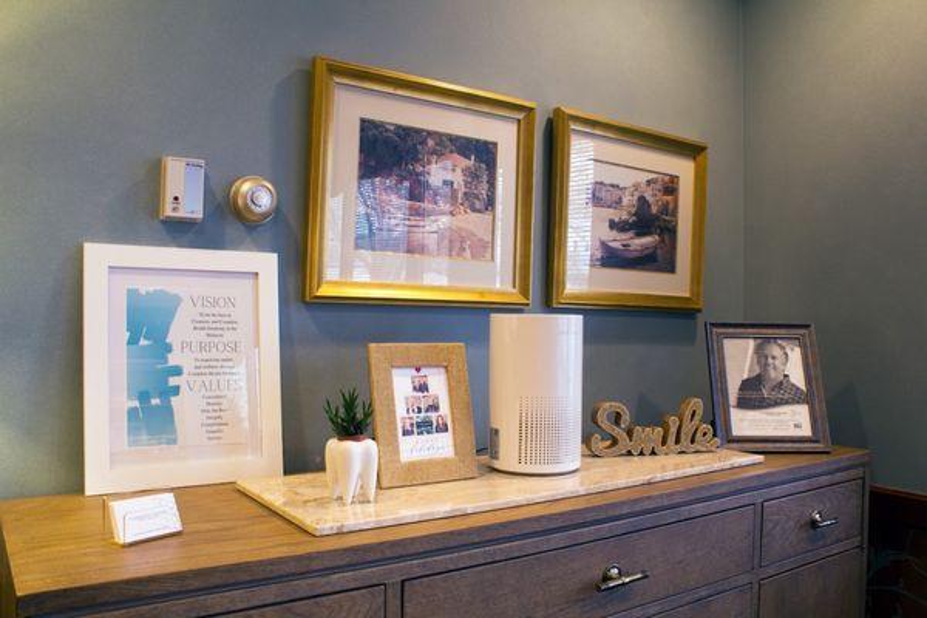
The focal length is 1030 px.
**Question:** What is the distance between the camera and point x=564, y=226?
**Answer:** Looks like 2.41 m.

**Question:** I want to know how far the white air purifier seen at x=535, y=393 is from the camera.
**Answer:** 1.95 m, roughly.

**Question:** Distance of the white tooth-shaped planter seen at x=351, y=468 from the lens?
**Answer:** About 1.70 m from the camera.

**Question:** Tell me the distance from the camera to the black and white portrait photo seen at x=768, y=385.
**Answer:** The depth is 2.39 m.

